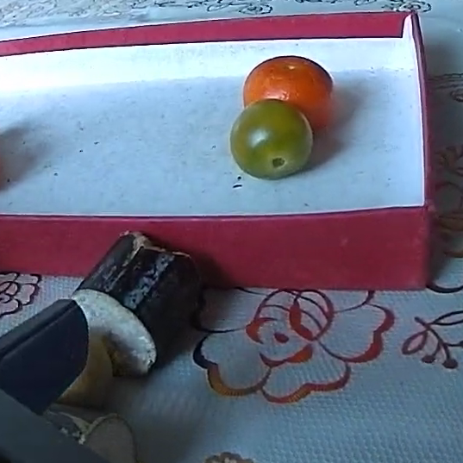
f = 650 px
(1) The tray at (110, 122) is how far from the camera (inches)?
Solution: 13.5 in
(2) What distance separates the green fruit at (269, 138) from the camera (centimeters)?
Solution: 26.1 cm
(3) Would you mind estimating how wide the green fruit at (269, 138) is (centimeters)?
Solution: 3.4 cm
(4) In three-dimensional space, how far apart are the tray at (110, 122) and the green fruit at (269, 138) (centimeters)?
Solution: 12.3 cm
